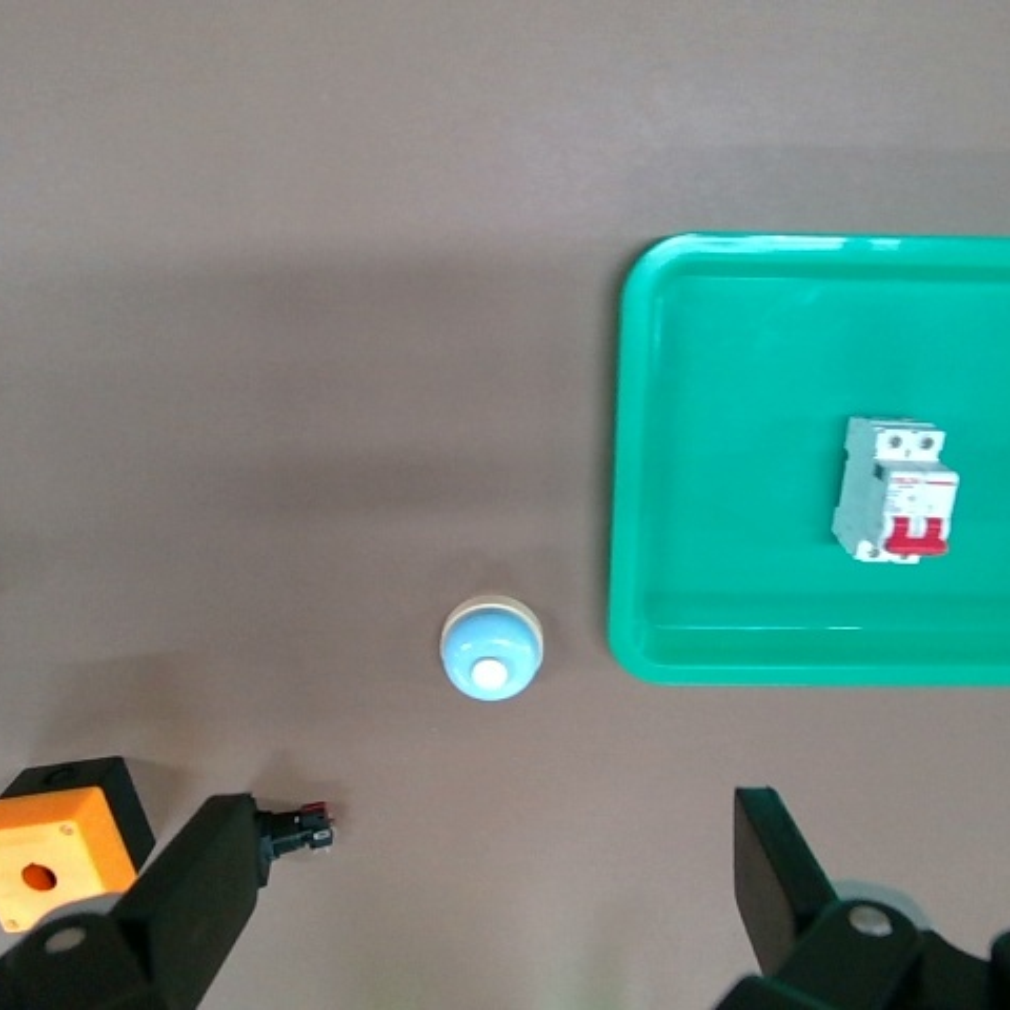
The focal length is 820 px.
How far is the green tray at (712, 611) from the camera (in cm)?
48.3
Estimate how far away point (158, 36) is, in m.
0.401
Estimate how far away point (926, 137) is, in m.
0.421
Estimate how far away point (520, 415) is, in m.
0.469
